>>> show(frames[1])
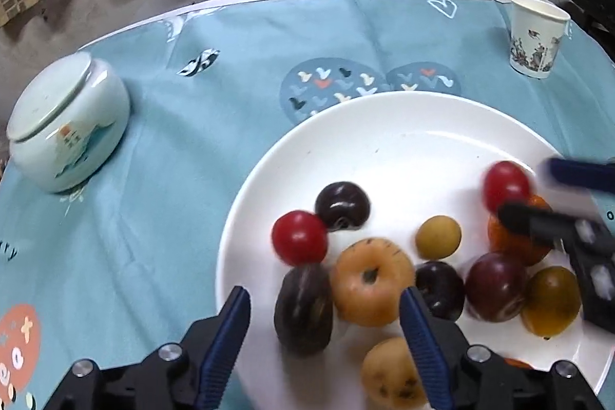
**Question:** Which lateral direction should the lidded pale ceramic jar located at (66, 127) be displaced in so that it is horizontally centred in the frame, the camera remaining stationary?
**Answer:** right

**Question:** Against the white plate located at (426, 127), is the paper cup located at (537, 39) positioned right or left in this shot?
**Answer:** right

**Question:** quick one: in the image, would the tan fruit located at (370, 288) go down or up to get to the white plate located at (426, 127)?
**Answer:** up

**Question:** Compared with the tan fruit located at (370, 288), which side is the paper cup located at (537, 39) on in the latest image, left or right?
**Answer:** right

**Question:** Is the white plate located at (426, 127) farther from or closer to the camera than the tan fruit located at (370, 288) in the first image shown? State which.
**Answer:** farther

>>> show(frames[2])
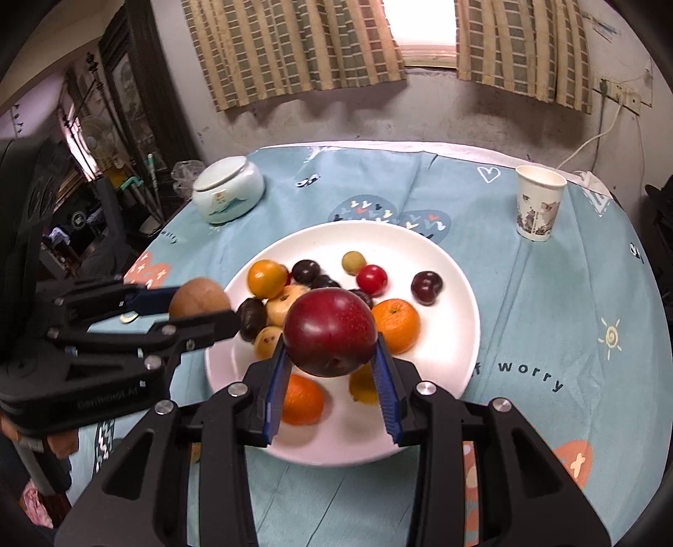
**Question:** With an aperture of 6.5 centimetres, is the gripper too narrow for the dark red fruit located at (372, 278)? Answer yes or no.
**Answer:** no

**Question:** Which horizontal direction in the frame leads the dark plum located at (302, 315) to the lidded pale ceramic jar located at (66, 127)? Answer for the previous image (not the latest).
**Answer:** left

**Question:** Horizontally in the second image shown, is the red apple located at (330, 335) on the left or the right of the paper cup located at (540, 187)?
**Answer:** left

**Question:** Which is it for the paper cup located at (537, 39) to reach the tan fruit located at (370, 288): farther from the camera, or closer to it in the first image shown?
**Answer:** closer

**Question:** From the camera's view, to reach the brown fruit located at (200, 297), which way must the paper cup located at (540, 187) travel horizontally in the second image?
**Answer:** left

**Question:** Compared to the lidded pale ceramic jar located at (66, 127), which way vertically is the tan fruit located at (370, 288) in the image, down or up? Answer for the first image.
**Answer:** down

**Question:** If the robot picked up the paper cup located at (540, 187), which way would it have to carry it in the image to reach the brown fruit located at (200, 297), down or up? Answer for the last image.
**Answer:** down

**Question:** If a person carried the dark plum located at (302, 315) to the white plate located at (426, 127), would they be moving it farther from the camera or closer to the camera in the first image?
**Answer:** farther

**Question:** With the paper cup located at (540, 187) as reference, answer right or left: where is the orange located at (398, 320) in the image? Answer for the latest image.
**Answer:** left

